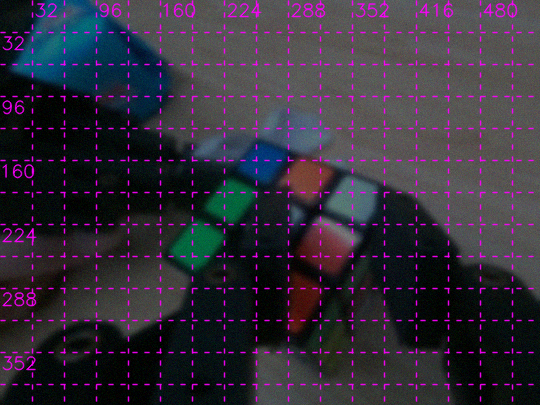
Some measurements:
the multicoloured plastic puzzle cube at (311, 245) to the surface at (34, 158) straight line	8.8 cm
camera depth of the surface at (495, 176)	16.5 cm
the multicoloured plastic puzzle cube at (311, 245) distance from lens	9.3 cm
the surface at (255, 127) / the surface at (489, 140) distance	13.0 cm
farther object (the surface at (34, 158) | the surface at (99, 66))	the surface at (99, 66)
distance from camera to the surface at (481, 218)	15.6 cm
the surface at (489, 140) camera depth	17.7 cm
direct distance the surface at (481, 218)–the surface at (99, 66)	21.9 cm
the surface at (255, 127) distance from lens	22.7 cm
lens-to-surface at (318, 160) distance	10.8 cm
